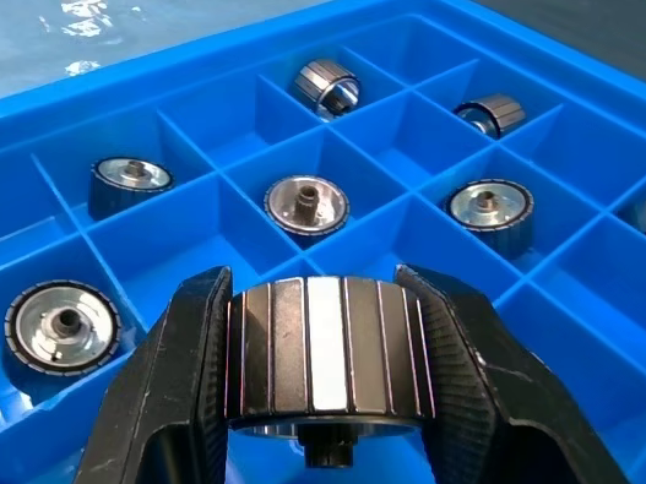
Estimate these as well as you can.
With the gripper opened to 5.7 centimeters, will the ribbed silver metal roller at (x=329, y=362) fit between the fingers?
yep
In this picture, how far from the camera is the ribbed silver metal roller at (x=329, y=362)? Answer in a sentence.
The ribbed silver metal roller at (x=329, y=362) lies at roughly 7.3 centimeters from the camera.
